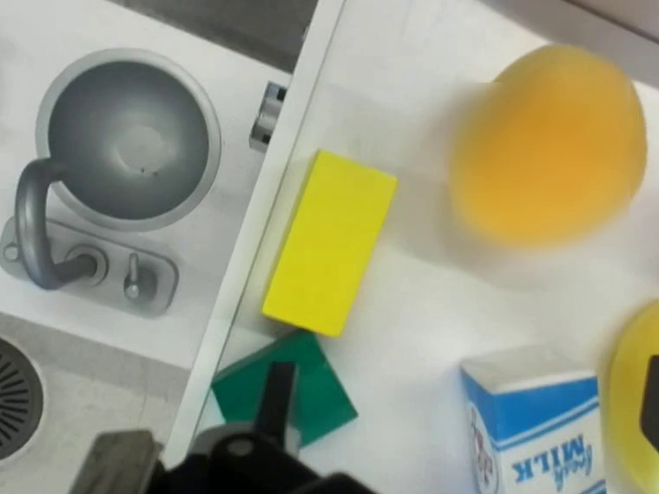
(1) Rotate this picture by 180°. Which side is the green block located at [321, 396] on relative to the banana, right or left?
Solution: right
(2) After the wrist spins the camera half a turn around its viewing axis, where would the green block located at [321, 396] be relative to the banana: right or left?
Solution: right
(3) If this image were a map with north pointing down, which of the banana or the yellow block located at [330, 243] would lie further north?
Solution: the banana
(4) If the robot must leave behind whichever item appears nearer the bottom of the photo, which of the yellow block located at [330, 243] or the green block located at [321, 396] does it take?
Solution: the yellow block
